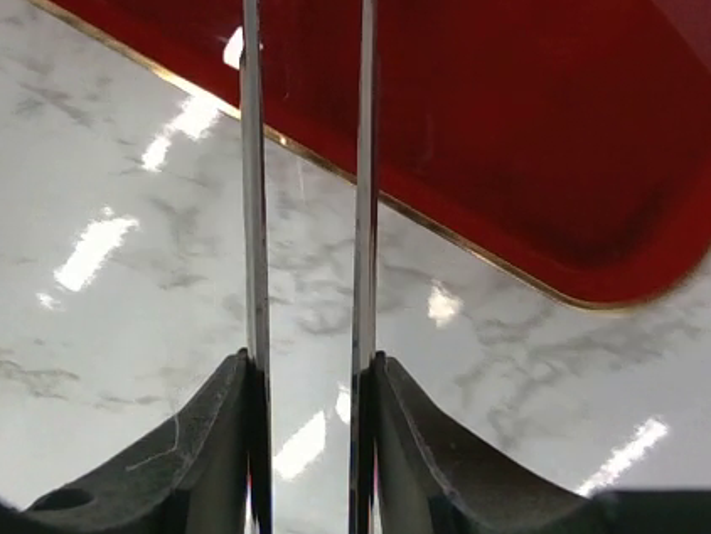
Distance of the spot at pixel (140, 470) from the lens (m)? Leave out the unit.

0.083

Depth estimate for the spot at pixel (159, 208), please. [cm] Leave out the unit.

20.7

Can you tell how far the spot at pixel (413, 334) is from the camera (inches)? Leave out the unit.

8.4

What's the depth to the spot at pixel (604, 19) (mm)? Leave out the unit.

192

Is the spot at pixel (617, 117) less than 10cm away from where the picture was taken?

nope

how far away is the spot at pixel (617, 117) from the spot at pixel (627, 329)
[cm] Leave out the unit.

6.6

